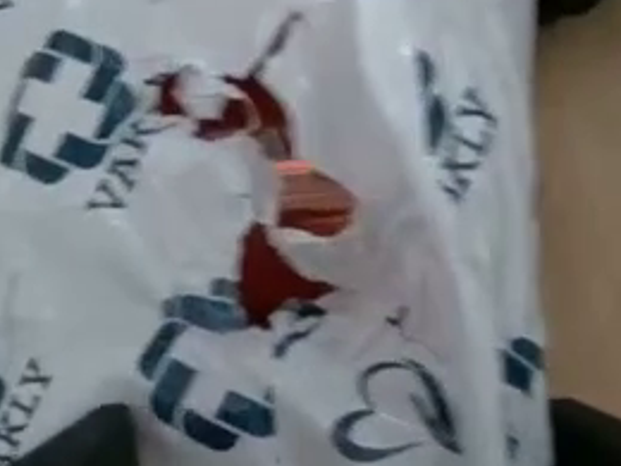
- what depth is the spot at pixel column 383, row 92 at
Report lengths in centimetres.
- Around 9.7 cm
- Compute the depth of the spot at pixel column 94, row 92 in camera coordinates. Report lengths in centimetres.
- Around 11.2 cm
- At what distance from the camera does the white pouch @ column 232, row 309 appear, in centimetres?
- Around 10.4 cm
